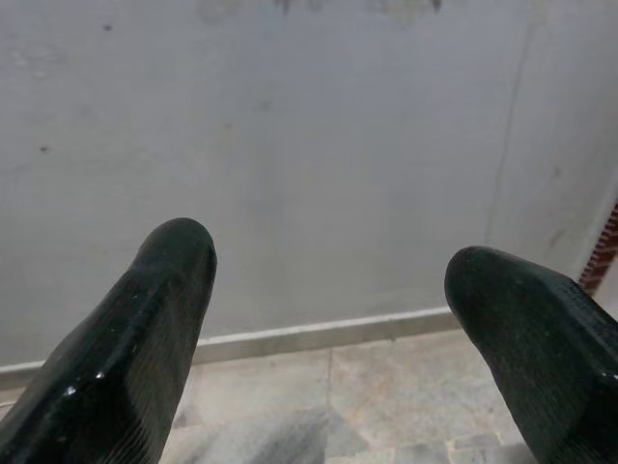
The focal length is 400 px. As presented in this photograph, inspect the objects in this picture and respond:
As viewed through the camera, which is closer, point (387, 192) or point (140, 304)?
point (140, 304)

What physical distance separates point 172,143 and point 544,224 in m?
0.846

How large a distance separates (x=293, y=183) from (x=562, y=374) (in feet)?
2.475

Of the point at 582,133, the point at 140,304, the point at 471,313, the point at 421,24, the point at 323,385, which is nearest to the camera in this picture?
the point at 140,304

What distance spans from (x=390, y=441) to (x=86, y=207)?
2.707ft

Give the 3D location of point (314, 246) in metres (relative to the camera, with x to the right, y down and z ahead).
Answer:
(0.008, 0.036, 0.882)

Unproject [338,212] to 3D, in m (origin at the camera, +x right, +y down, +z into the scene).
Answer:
(0.059, -0.037, 0.843)

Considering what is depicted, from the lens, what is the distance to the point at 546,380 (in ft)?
0.220

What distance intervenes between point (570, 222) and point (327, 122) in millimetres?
632

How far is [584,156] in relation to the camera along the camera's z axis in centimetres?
83.1

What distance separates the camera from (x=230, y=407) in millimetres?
960

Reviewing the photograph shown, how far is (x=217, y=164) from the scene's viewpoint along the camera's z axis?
78.5cm

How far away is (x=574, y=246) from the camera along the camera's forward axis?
970 mm

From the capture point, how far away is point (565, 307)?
2.67 inches

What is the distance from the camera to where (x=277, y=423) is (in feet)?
3.031

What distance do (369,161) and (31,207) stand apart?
686mm

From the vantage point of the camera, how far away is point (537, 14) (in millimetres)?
691

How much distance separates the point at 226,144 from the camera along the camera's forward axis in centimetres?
77.0

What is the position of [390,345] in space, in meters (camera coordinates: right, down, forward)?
(0.217, 0.314, 1.066)

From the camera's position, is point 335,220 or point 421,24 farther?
point 335,220

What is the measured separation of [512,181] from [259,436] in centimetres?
80.4

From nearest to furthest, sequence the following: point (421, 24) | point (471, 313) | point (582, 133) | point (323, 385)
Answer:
point (471, 313), point (421, 24), point (582, 133), point (323, 385)

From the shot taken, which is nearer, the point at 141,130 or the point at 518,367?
the point at 518,367
